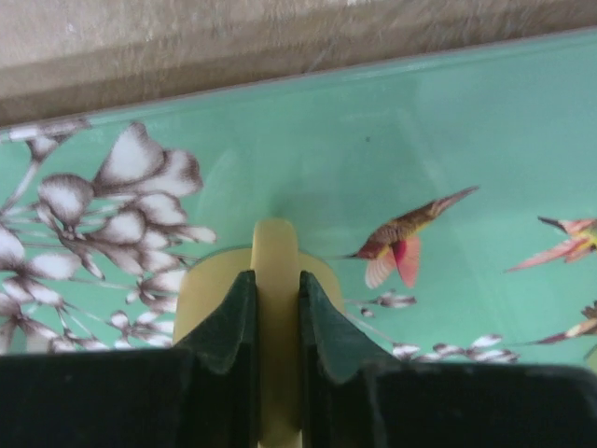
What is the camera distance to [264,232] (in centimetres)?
13.6

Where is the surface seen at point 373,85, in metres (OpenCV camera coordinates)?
(0.023, -0.042, 0.124)

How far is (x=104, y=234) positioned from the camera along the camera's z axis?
16.5cm

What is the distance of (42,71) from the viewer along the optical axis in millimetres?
117

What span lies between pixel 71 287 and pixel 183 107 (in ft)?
0.39

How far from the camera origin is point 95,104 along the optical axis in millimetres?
126

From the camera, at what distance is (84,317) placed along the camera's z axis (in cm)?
21.2

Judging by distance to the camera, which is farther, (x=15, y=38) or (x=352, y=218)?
(x=352, y=218)

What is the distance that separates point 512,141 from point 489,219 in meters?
0.04

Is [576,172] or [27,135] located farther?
[576,172]

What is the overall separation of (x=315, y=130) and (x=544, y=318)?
19.9 centimetres

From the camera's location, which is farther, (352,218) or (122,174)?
(352,218)

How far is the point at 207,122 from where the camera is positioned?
0.424ft

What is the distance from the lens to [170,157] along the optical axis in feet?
0.45

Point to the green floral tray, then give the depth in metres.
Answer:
(441, 121), 0.136 metres

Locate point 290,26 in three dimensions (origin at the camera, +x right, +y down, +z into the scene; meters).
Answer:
(-0.002, -0.055, 0.113)

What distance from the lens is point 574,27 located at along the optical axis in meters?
0.12
